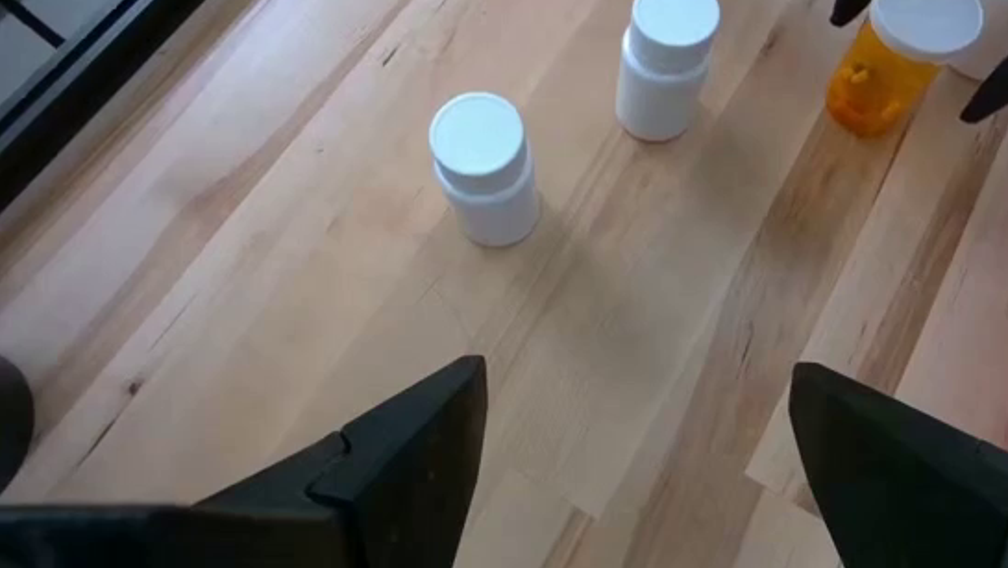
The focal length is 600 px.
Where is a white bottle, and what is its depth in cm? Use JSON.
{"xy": [674, 12], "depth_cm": 24.0}
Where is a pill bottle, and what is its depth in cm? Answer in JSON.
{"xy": [920, 26], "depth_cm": 24.6}
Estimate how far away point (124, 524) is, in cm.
3.4
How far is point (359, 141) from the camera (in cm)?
29.8
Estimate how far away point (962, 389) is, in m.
0.268
